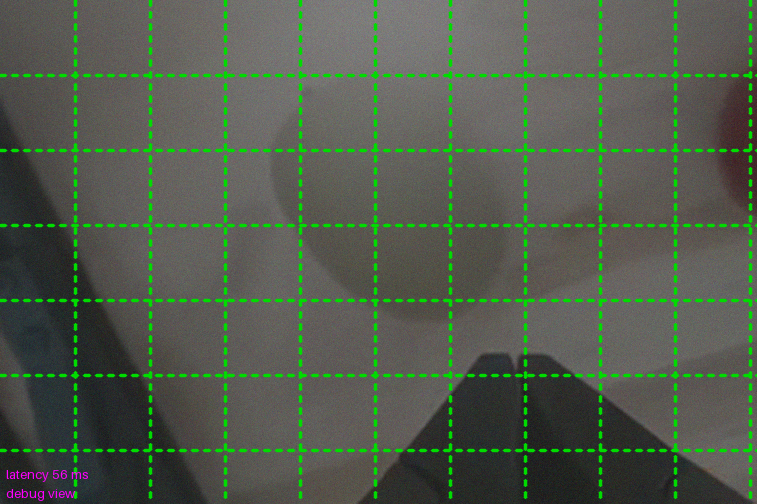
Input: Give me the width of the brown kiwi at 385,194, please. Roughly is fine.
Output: The estimated width of the brown kiwi at 385,194 is 5 centimetres.
